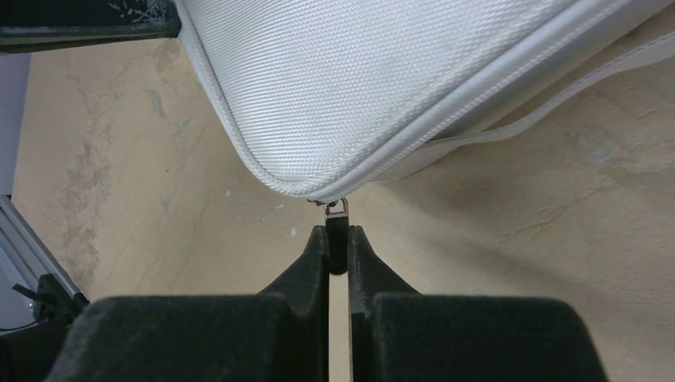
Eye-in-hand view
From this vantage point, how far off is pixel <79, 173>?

40.4 cm

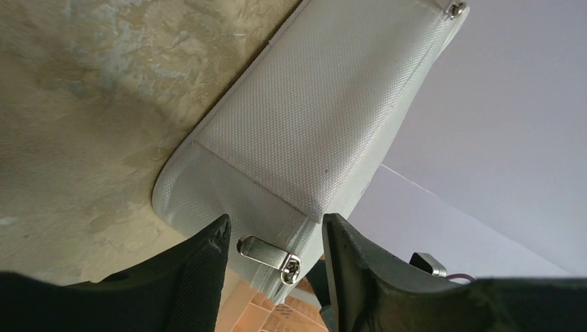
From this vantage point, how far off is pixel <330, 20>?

18.2 cm

